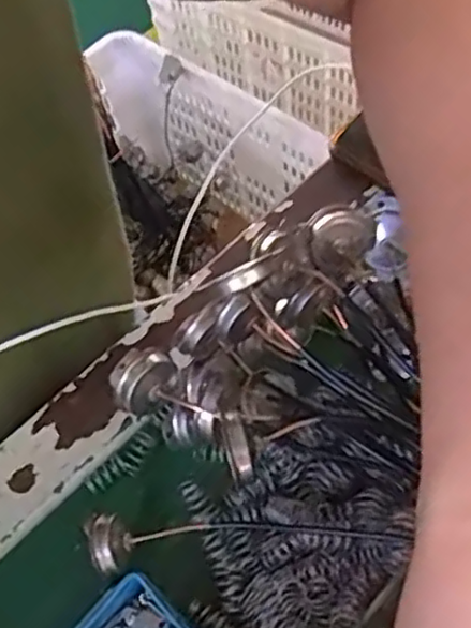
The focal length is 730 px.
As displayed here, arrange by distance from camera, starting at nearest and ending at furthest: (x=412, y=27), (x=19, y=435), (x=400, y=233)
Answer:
(x=412, y=27) < (x=400, y=233) < (x=19, y=435)

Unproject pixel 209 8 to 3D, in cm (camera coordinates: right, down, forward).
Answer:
(-3.7, -45.9, 108.4)

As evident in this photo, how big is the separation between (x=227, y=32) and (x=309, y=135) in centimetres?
27.0

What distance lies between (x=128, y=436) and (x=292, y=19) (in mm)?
831

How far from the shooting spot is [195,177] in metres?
1.159

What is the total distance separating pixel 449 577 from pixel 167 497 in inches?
6.65

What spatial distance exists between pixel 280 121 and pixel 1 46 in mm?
737

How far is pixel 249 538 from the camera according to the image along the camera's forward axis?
11.46 inches

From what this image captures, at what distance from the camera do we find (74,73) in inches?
10.49

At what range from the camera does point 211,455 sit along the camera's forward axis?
31.3 centimetres

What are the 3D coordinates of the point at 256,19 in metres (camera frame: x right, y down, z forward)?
(0.032, -0.423, 1.034)

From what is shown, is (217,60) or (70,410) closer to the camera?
(70,410)

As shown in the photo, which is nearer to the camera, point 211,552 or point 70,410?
point 211,552

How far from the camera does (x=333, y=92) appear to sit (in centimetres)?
103.4

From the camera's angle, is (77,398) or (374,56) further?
(77,398)

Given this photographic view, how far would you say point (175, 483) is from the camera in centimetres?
31.3

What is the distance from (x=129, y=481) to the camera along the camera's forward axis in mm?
317

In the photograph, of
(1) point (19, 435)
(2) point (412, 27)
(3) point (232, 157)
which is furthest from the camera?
(3) point (232, 157)

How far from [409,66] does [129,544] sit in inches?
8.07

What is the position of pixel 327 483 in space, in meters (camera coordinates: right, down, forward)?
(0.038, 0.070, 0.297)

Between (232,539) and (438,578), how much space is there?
0.471ft

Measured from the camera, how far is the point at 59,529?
313mm

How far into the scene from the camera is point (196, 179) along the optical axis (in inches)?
46.13
